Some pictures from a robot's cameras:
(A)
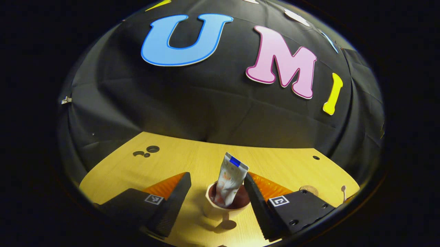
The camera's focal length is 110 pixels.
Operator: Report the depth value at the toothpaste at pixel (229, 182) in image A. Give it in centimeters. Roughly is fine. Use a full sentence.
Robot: The distance from the camera to the toothpaste at pixel (229, 182) in image A comes out to 13cm.
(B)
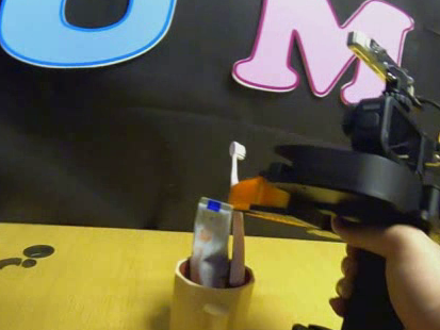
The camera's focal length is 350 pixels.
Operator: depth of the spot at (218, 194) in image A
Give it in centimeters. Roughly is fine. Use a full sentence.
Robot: The range from the camera to the spot at (218, 194) in image A is 14cm.
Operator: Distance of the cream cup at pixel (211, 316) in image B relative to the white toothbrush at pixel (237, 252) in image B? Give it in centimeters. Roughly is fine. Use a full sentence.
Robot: The direct distance between the white toothbrush at pixel (237, 252) in image B and the cream cup at pixel (211, 316) in image B works out to 8cm.
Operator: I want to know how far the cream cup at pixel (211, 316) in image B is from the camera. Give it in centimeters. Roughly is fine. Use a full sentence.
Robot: The camera is separated from the cream cup at pixel (211, 316) in image B by 23cm.
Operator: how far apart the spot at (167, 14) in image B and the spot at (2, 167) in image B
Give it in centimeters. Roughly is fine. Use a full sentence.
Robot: The segment joining the spot at (167, 14) in image B and the spot at (2, 167) in image B has a length of 41cm.
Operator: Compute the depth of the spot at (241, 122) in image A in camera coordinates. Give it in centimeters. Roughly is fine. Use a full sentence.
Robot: The spot at (241, 122) in image A sits 42cm from the camera.
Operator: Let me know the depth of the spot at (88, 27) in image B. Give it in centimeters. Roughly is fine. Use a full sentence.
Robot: The depth at the spot at (88, 27) in image B is 47cm.
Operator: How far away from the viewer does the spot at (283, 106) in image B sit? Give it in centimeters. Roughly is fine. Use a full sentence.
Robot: The estimated depth of the spot at (283, 106) in image B from the camera is 58cm.
